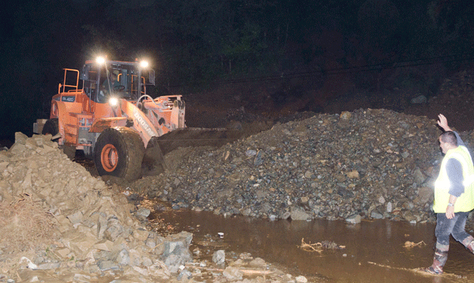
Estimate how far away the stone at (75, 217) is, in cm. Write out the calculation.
Edges: (69, 220), (82, 214)
Real size ~ 20.2 cm
Size in pixels = sqrt((82 - 69)**2 + (220 - 214)**2) = 14 px
Focal length ~ 420 px
Distance from the camera = focal length * real size / size in pixels = 420 * 20.2 / 14 = 606.0 cm
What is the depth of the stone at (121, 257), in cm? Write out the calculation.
Edges: (123, 248), (123, 265)
Real size ~ 20.7 cm
Size in pixels = 265 - 248 = 17 px
Distance from the camera = focal length * real size / size in pixels = 420 * 20.7 / 17 = 511.4 cm
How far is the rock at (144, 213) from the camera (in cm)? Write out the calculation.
Edges: (136, 212), (150, 212)
Real size ~ 27.2 cm
Size in pixels = 150 - 136 = 14 px
Distance from the camera = focal length * real size / size in pixels = 420 * 27.2 / 14 = 816.0 cm
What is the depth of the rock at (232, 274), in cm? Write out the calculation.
Edges: (222, 274), (243, 274)
Real size ~ 25.0 cm
Size in pixels = 243 - 222 = 21 px
Distance from the camera = focal length * real size / size in pixels = 420 * 25.0 / 21 = 500.0 cm
